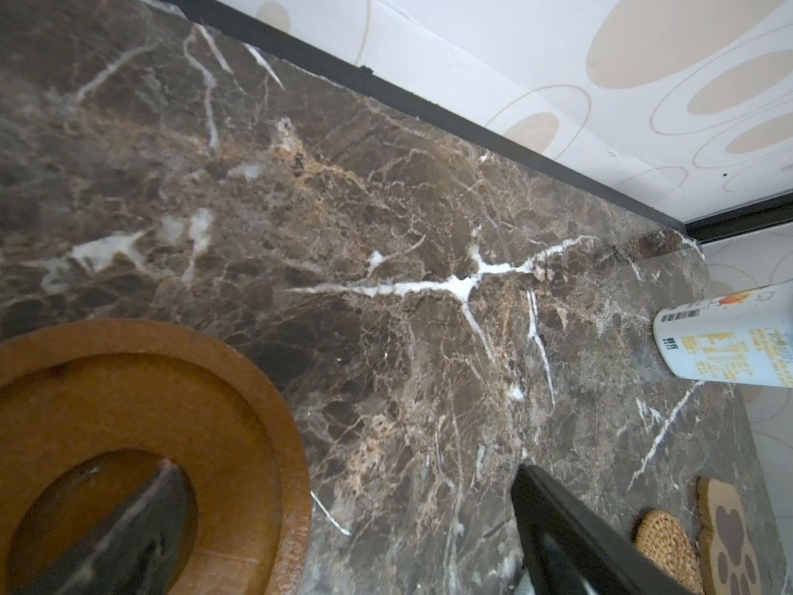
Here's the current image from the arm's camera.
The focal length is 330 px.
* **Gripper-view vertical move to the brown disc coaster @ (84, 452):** up
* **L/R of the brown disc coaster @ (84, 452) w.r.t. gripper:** left
